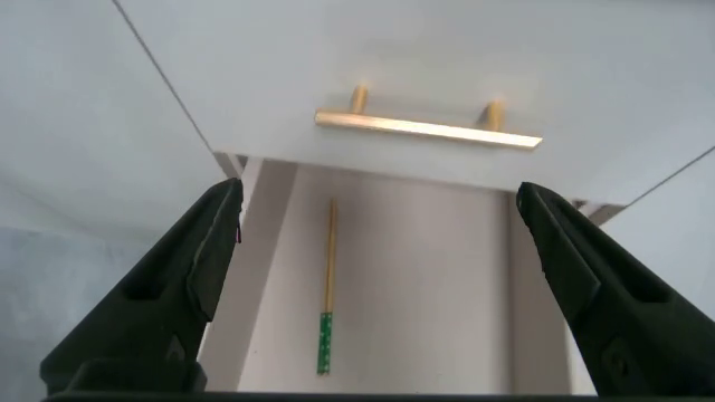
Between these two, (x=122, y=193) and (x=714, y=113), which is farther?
(x=122, y=193)

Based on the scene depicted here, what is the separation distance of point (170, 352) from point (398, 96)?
220mm

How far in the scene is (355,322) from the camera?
0.45 m

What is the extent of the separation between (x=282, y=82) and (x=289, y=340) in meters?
0.32

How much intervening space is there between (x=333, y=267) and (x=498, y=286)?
218 millimetres

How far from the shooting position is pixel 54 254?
2.900 ft

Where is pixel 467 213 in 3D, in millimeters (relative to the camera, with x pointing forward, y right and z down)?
(521, 159, 20)

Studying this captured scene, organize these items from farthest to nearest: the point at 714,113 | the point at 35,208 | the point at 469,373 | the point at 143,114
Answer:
1. the point at 35,208
2. the point at 469,373
3. the point at 143,114
4. the point at 714,113

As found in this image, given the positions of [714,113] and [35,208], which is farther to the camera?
[35,208]

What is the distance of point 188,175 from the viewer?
1.359 ft

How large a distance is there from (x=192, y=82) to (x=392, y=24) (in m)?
0.16

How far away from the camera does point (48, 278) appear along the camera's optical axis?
2.816 ft

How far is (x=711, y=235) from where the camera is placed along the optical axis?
38.0cm

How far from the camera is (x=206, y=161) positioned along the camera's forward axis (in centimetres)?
37.7

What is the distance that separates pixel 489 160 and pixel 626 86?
108 millimetres

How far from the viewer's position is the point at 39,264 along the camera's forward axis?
2.867ft

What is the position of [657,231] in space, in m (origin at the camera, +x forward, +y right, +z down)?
(0.387, 0.322, 0.034)

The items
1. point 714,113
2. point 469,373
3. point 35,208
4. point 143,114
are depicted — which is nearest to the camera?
point 714,113

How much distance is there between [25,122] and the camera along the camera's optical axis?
35.9 centimetres

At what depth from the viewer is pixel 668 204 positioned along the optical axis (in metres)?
0.34

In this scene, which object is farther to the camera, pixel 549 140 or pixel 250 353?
pixel 250 353

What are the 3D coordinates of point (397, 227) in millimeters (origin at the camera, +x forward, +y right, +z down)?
(511, 57, 38)

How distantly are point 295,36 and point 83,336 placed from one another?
20.1cm
